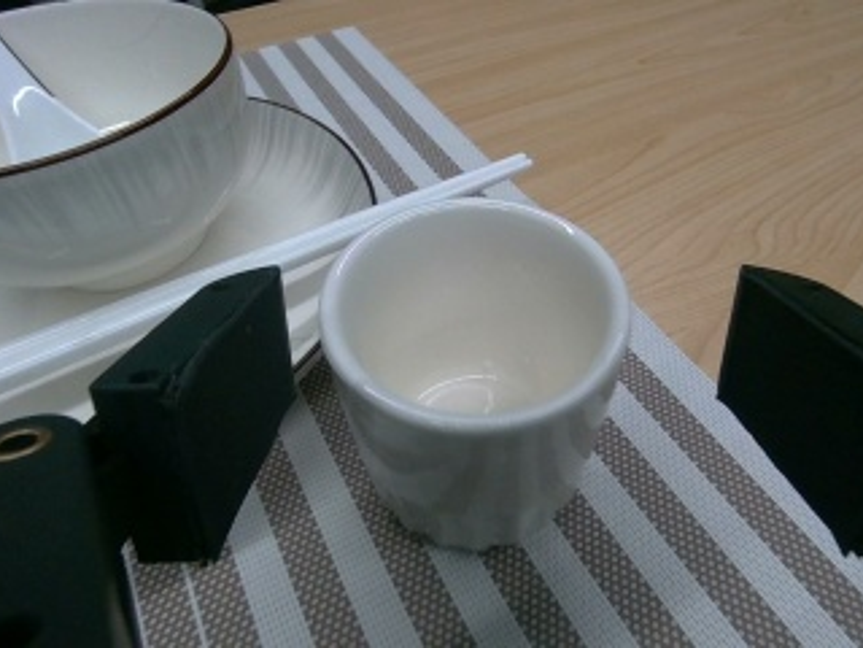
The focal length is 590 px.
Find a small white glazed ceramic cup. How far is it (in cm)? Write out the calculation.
Position in the image: (478, 303)
Endpoints: (436, 202), (543, 525)
Span in pixels = sqrt((543 - 436)^2 + (525 - 202)^2) = 340 px
Actual span: about 8.5 cm
Distance from the camera = focal length * actual span / span in pixels = 590 * 8.5 / 340 = 14.8 cm
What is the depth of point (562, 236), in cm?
13.7
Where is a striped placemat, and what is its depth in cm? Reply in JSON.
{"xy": [683, 557], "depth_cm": 15.4}
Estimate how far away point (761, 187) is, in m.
0.255
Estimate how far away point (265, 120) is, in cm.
23.9
